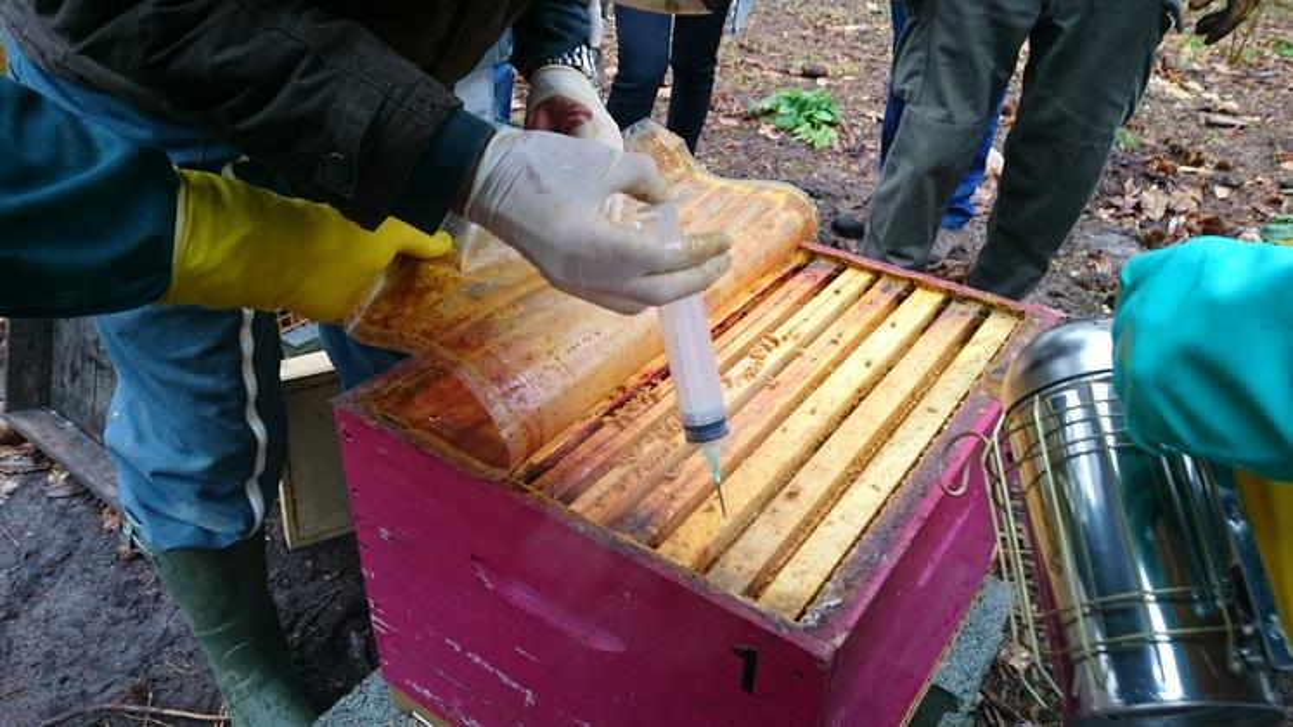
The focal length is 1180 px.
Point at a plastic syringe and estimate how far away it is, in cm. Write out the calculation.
Position in the image: (694, 366)
Opposite edges: (663, 203), (726, 514)
Span in the image = sqrt((726 - 663)^2 + (514 - 203)^2) = 317 px
Real span ≈ 22.2 cm
Depth = focal length * real span / span in the image = 1180 * 22.2 / 317 = 82.6 cm
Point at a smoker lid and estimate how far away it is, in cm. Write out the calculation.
Position in the image: (1060, 357)
Opposite edges: (1003, 388), (1112, 326)
Span in the image = sqrt((1112 - 1003)^2 + (388 - 326)^2) = 125 px
Real span ≈ 7.8 cm
Depth = focal length * real span / span in the image = 1180 * 7.8 / 125 = 73.6 cm
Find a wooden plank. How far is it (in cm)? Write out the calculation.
Position in the image: (883, 475)
Opposite edges: (776, 610), (1008, 315)
Span in the image = sqrt((1008 - 776)^2 + (610 - 315)^2) = 375 px
Real span ≈ 27.4 cm
Depth = focal length * real span / span in the image = 1180 * 27.4 / 375 = 86.2 cm
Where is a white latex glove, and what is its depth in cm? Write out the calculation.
Position in the image: (577, 222)
Opposite edges: (480, 163), (705, 288)
Span in the image = sqrt((705 - 480)^2 + (288 - 163)^2) = 257 px
Real span ≈ 17.3 cm
Depth = focal length * real span / span in the image = 1180 * 17.3 / 257 = 79.4 cm
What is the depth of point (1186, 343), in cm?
60.7
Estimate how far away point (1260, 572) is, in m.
0.653
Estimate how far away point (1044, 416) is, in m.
0.728
